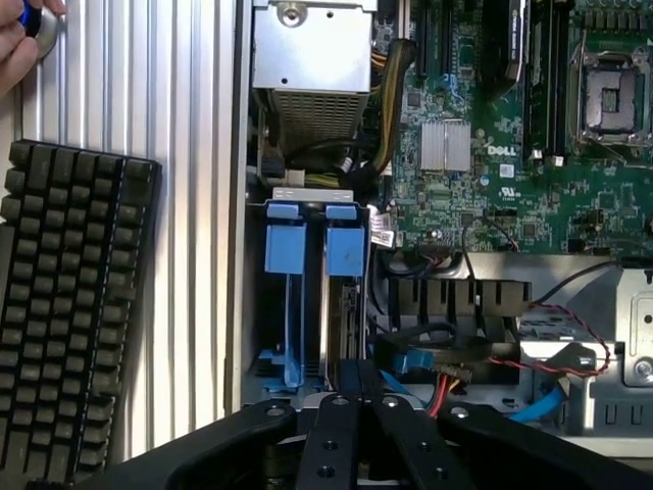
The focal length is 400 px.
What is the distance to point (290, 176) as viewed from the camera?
0.906 feet

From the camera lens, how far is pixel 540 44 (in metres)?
0.352

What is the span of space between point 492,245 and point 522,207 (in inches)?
1.78

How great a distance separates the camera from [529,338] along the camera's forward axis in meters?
0.299

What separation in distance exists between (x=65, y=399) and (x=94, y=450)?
2.00 inches

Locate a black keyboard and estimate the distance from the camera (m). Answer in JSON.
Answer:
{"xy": [71, 307], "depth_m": 0.341}

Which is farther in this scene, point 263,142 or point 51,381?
point 51,381

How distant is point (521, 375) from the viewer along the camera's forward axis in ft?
0.943

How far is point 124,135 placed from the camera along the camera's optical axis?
1.234 feet

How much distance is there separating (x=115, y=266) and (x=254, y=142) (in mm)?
190

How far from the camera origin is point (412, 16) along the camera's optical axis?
0.357 m

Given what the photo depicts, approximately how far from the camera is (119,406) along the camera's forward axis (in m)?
0.365

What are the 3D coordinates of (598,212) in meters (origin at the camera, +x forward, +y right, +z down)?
(0.357, 0.245, -0.033)

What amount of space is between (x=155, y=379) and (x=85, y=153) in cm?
21.6

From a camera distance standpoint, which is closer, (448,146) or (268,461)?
(268,461)

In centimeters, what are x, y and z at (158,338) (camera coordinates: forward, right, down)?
(38.2, -16.0, 8.5)

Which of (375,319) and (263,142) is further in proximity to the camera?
(375,319)

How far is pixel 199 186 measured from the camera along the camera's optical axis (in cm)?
38.0
